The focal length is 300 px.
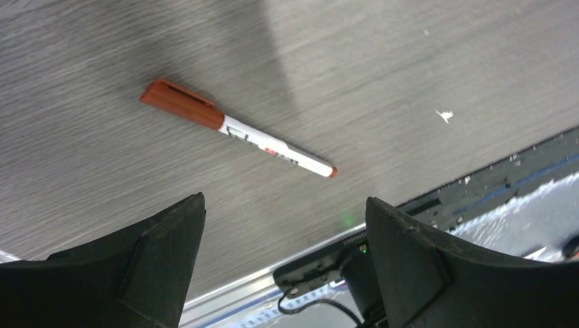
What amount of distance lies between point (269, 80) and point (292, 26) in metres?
0.031

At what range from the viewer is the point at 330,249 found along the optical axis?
12.38 inches

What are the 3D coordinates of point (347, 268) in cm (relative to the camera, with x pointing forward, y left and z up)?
(31.6, -6.2, -11.0)

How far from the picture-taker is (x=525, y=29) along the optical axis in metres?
0.200

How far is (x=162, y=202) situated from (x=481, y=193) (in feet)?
1.128

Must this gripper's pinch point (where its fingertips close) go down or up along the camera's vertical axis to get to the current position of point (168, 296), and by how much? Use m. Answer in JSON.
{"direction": "down", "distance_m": 0.030}

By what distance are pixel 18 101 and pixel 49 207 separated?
72 millimetres

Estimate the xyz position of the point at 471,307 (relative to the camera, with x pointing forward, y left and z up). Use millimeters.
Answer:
(60, -37, -29)

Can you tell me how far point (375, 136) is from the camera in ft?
0.736

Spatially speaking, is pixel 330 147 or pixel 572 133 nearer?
pixel 330 147

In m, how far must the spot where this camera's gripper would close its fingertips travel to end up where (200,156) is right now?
0.069

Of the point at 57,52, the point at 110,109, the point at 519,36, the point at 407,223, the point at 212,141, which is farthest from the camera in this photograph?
the point at 519,36

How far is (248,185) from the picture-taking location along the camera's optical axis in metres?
0.217

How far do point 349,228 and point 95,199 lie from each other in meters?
0.226

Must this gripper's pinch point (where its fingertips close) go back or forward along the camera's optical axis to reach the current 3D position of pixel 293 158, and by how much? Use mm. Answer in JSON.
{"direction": "forward", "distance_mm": 51}

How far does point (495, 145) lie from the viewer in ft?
0.947

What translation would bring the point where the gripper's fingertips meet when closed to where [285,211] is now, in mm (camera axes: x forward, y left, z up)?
(102, 1, -21)

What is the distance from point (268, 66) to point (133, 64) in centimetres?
6.6

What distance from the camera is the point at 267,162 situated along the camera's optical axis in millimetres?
207

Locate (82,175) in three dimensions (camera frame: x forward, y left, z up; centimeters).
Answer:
(16.8, 11.9, -0.5)

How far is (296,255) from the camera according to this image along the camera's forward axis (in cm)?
30.9

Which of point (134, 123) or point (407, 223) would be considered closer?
point (407, 223)

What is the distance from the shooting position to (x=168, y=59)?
14.2cm

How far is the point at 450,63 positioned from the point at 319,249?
0.211m

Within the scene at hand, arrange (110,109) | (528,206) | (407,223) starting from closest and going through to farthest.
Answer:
(407,223)
(110,109)
(528,206)

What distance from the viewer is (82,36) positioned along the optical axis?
0.409ft

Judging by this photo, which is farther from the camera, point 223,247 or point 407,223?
point 223,247
